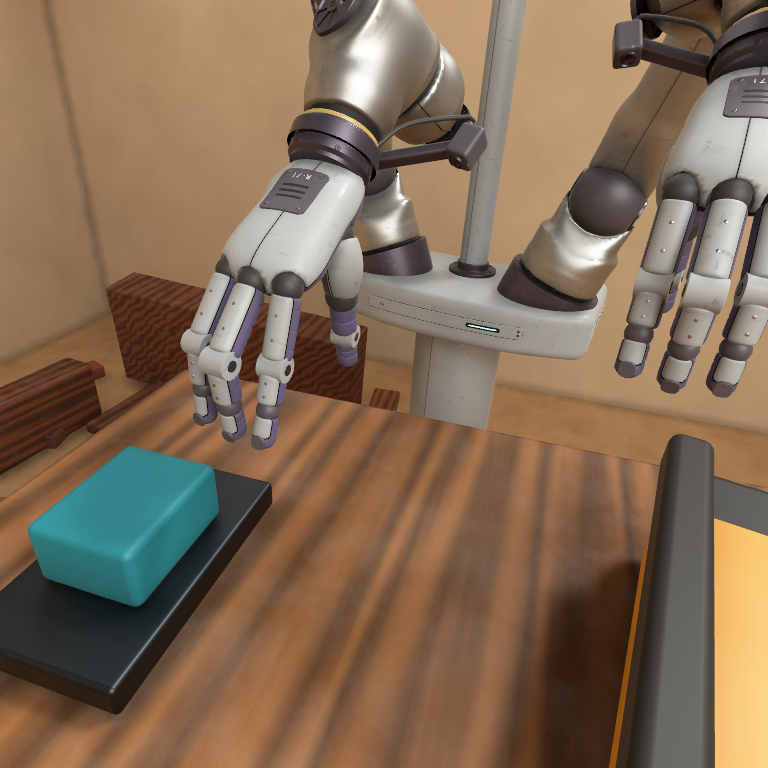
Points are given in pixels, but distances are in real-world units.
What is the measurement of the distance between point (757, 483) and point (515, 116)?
151.0cm

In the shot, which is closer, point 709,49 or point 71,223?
point 709,49

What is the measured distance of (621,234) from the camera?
0.822 m

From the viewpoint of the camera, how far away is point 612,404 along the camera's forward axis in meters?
2.249

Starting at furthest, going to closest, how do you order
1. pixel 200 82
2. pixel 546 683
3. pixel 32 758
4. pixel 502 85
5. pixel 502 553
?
pixel 200 82 > pixel 502 85 > pixel 502 553 > pixel 546 683 > pixel 32 758

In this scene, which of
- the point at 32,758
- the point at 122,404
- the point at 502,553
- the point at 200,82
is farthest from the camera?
the point at 200,82

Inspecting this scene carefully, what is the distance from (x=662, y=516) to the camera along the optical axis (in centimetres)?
31.9

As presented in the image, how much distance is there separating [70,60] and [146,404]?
2365 mm

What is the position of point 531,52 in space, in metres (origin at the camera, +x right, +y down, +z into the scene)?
(0.487, -1.094, 1.776)

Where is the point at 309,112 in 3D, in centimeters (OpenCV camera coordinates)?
(-5.0, -18.1, 35.9)

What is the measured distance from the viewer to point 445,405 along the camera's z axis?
1.046m

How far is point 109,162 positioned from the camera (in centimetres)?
240.8

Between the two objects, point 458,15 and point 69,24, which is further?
point 69,24

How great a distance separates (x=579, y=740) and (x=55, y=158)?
2.799 metres

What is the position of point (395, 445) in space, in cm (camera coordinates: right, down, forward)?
(1.2, 6.6, 57.5)

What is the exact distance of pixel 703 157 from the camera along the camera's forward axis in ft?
0.916

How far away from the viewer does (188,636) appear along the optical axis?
1.204 feet

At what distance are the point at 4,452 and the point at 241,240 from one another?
67.60 inches

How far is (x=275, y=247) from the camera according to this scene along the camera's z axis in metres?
0.321

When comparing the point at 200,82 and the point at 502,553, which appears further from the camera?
the point at 200,82

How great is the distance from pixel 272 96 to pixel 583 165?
47.05 inches

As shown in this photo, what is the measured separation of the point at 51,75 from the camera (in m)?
2.243

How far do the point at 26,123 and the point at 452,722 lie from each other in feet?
8.812
